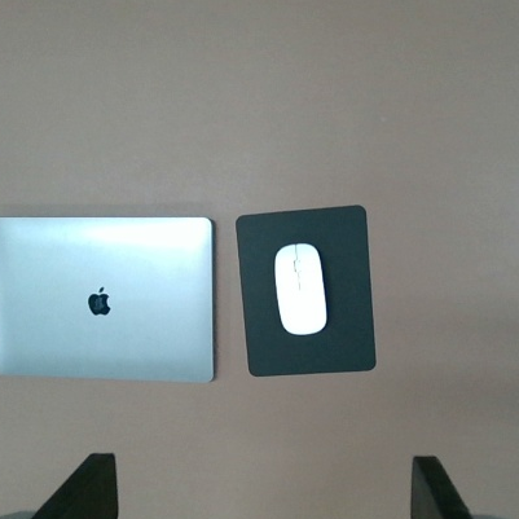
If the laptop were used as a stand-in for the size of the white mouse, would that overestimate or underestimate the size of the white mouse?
overestimate

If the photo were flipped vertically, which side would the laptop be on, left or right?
left

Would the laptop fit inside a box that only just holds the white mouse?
no

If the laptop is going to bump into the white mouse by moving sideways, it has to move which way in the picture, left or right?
right

